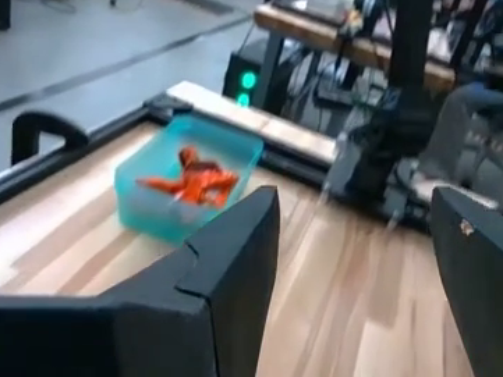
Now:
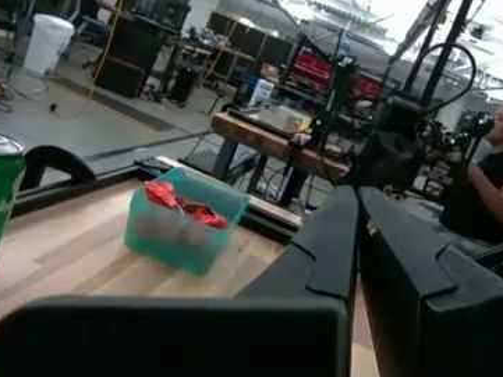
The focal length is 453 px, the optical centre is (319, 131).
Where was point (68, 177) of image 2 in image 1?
[63, 142]
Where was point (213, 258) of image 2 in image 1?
hidden
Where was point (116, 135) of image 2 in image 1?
[177, 24]
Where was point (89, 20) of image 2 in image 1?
out of view
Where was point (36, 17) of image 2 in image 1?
out of view
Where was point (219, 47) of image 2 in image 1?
out of view
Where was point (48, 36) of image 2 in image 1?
out of view
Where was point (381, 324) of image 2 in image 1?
on the gripper
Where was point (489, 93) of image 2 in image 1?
out of view
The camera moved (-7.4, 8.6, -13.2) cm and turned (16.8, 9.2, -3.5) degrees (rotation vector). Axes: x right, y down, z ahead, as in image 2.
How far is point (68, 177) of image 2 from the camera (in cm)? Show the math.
Match in image 1: (63, 142)
Lens distortion: small
Corrected for the turn = (63, 142) rotated by (-16.8, -9.2, 3.5) degrees = (-65, 268)
Parallax in x = -65 - 68 = -133 px
Pixels from centre = -65 - 319 = -384 px
Depth = (focal length * move right - pixels from centre * move ahead) / parallax = (453 * (-7.4) - (-384) * (-13.2)) / (-133) = (-3352.2 - 5068.8) / (-133) = -8421 / (-133) = 63.3 cm
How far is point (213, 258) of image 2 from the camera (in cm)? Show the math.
Match in image 1: hidden, so can't triangulate
Estimated depth: about 55.2 cm
